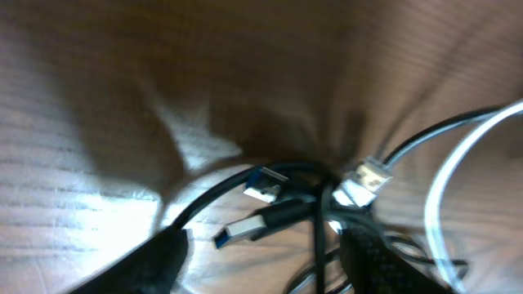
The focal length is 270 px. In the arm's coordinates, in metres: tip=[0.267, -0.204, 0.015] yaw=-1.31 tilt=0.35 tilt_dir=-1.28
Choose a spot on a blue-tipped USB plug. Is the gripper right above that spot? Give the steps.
Blue-tipped USB plug: at (245, 230)
Spot straight below the gripper: (254, 228)
Offset right in the picture ≈ -0.004 m
Offset up in the picture ≈ 0.000 m
Picture right, in the arm's axes = (cos(yaw), sin(yaw)) = (cos(-1.31), sin(-1.31)) = (0.258, -0.966)
Picture up, in the arm's axes = (-sin(yaw), cos(yaw)) = (0.966, 0.258)
Move = offset right · picture right + offset up · picture up = -0.004 · (0.258, -0.966) + 0.000 · (0.966, 0.258) = (-0.001, 0.004) m
Goal = tip + move = (0.267, -0.204) + (-0.001, 0.004) = (0.266, -0.200) m
Length of the move = √((-0.001)² + 0.004²) = 0.004 m
Lined up (within 0.02 m)? 0.004 < 0.02, so yes
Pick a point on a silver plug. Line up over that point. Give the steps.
Silver plug: at (364, 180)
Spot straight below the gripper: (254, 228)
Offset right in the picture ≈ 0.045 m
Offset up in the picture ≈ 0.014 m
Picture right, in the arm's axes = (cos(yaw), sin(yaw)) = (cos(-1.31), sin(-1.31)) = (0.258, -0.966)
Picture up, in the arm's axes = (-sin(yaw), cos(yaw)) = (0.966, 0.258)
Move = offset right · picture right + offset up · picture up = 0.045 · (0.258, -0.966) + 0.014 · (0.966, 0.258) = (0.025, -0.040) m
Goal = tip + move = (0.267, -0.204) + (0.025, -0.040) = (0.292, -0.244) m
Length of the move = √(0.025² + (-0.040)²) = 0.047 m
Lined up before moving (within 0.02 m)? 0.047 ≥ 0.02, so no
